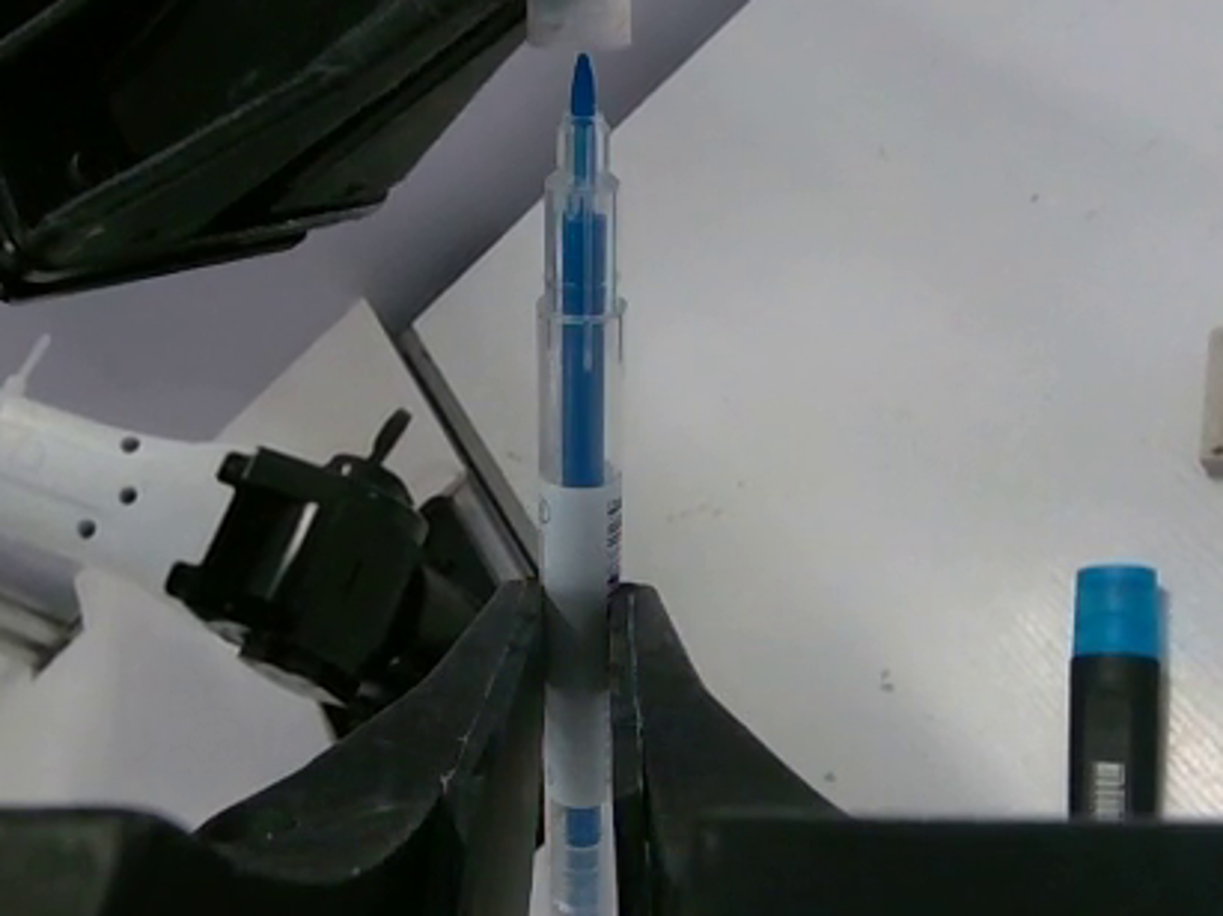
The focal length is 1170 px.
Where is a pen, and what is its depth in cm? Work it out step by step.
Pixel: (1117, 599)
Edges: (1072, 692), (1161, 692)
Span in the image = 1161 - 1072 = 89 px
Actual span: about 2.7 cm
Depth = focal length * actual span / span in the image = 1170 * 2.7 / 89 = 35.5 cm
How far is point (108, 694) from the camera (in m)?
0.691
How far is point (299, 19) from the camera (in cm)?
12.4
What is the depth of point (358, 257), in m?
0.723
